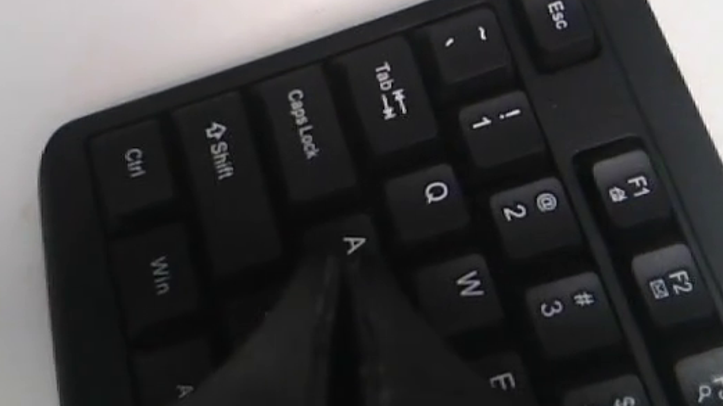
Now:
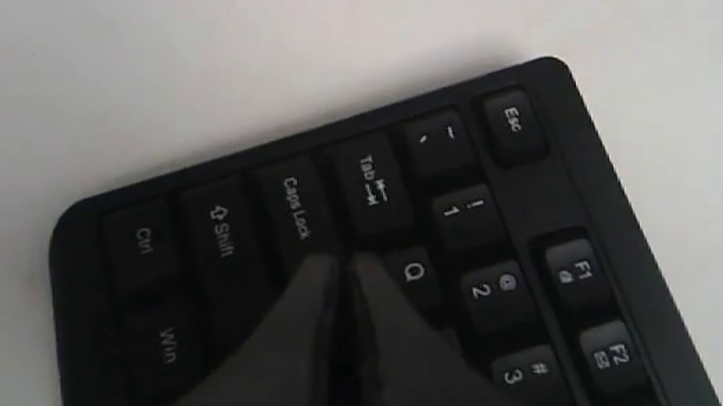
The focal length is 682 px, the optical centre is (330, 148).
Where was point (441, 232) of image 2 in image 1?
[469, 146]
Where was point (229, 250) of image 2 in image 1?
[228, 171]
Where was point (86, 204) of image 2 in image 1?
[74, 127]
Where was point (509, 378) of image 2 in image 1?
[547, 311]
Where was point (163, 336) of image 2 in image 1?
[154, 265]
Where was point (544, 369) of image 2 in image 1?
[589, 299]
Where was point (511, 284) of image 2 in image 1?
[551, 204]
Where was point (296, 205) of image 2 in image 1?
[302, 121]
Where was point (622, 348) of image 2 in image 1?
[684, 275]
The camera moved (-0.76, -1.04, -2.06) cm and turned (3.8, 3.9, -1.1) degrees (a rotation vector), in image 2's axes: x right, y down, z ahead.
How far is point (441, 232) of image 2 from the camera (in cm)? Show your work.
Same point in image 1: (469, 146)
Lens distortion: small
Corrected for the turn = (469, 146) rotated by (-3.8, -3.9, 1.1) degrees = (421, 193)
Parallax in y = 193 − 232 = -39 px
Pixels from centre = 193 − 148 = 45 px
Depth = (focal length × move down − pixels from centre × move ahead) / parallax = (682 × (-1.04) − 45 × (-2.06)) / (-39) = (-709.28 − (-92.7)) / (-39) = -616.58 / (-39) = 15.8 cm
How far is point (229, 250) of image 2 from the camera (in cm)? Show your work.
Same point in image 1: (228, 171)
Lens distortion: small
Corrected for the turn = (228, 171) rotated by (-3.8, -3.9, 1.1) degrees = (179, 215)
Parallax in x = 179 − 229 = -50 px
Pixels from centre = 179 − 330 = -151 px
Depth = (focal length × move right − pixels from centre × move ahead) / parallax = (682 × (-0.76) − (-151) × (-2.06)) / (-50) = (-518.32 − 311.06) / (-50) = -829.38 / (-50) = 16.6 cm
